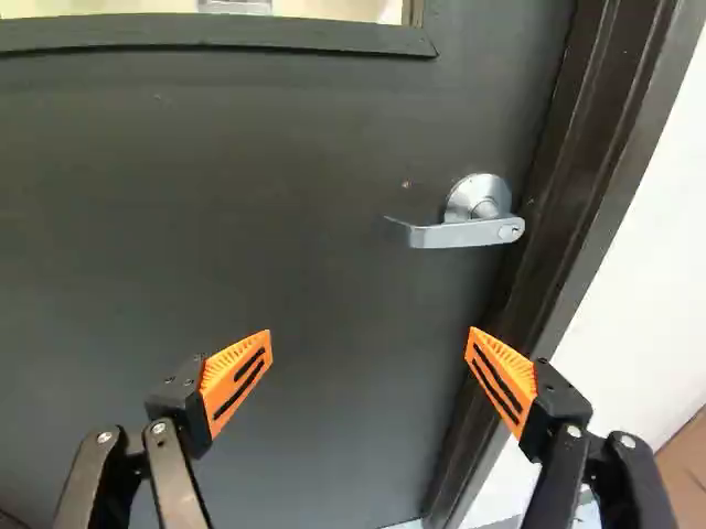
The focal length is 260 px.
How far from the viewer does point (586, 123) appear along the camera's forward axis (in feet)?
0.814

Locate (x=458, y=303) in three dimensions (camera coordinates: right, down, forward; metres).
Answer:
(0.144, 0.042, 0.396)

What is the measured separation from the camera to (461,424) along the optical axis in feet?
1.722

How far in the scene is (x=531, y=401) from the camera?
4.55 inches

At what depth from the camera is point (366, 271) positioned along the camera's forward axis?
34.0cm

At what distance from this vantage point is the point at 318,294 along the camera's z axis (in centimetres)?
34.3

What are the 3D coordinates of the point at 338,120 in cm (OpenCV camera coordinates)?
(-2.4, -14.9, 25.2)

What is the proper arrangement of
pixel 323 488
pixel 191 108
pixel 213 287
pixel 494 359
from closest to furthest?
pixel 494 359 < pixel 191 108 < pixel 213 287 < pixel 323 488

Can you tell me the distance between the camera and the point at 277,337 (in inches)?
14.36

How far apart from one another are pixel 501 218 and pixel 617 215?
0.389 ft

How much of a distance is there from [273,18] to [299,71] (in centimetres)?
3.8

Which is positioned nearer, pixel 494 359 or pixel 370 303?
pixel 494 359

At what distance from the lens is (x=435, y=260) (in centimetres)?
35.1

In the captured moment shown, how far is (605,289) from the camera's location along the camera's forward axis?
0.356 metres

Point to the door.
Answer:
(277, 231)

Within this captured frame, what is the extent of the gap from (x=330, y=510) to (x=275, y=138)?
2.821ft

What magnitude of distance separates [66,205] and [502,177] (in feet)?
1.487

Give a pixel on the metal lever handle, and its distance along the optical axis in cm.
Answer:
[455, 234], 25.8 cm

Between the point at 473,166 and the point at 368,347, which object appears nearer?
the point at 473,166
